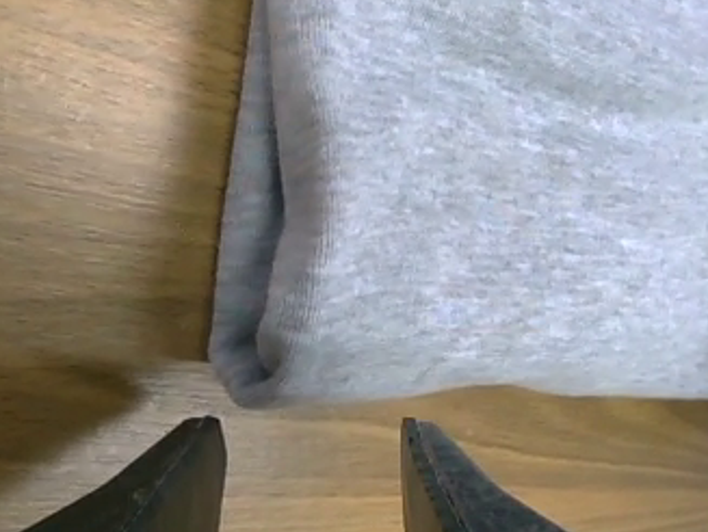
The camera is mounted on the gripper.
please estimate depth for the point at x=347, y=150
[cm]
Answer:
Approximately 15.5 cm.
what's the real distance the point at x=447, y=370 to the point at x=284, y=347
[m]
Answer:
Estimated: 0.042 m.
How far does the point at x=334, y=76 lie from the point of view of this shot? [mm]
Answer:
About 153 mm from the camera.
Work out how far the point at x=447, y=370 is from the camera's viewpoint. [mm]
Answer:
The depth is 177 mm.
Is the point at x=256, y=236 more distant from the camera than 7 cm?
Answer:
yes
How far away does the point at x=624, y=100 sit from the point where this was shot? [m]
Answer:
About 0.202 m from the camera.
